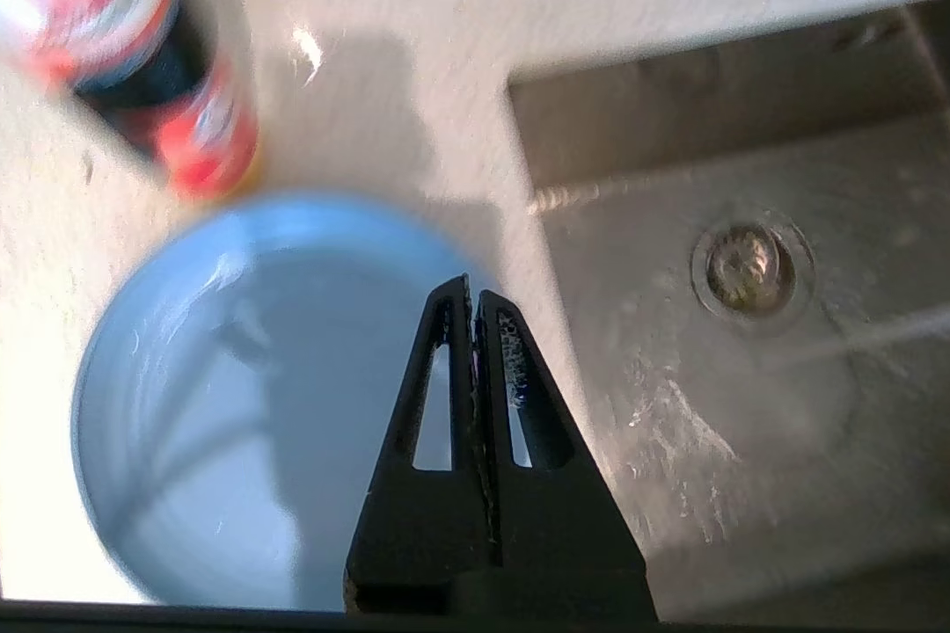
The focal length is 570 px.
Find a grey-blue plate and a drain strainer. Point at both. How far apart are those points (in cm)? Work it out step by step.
Grey-blue plate: pixel (244, 363), depth ≈ 27.0 cm
Drain strainer: pixel (752, 262), depth ≈ 30.5 cm
Offset in the image plane ≈ 26.6 cm
Depth offset = 30.5 - 27.0 = 3.5 cm
Total distance = √(offset in the image plane² + depth offset²) = √(26.6² + 3.5²) = 26.8 cm
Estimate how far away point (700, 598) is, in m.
0.27
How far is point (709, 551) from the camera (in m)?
0.27
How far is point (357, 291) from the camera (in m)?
0.28
